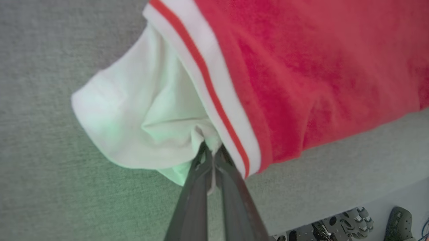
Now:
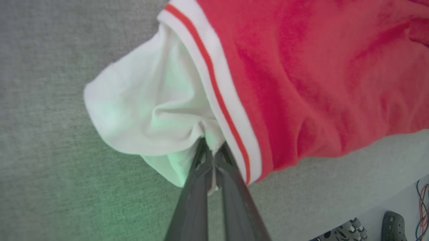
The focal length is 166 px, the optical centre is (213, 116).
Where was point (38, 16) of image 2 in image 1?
out of view
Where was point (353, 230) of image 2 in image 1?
[359, 220]
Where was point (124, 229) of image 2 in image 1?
[138, 187]
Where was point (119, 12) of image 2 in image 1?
out of view
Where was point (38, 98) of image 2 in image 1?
[55, 44]
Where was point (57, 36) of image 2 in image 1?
out of view
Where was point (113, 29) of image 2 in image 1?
out of view
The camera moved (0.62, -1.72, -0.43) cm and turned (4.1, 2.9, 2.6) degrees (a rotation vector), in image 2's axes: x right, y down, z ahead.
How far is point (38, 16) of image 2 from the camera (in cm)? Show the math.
In image 1: out of view, so can't triangulate
Depth by eye ~ 7.6 cm
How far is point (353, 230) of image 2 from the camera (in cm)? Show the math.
In image 1: (359, 220)
Lens distortion: too large to triangulate
Depth by eye ~ 38.5 cm
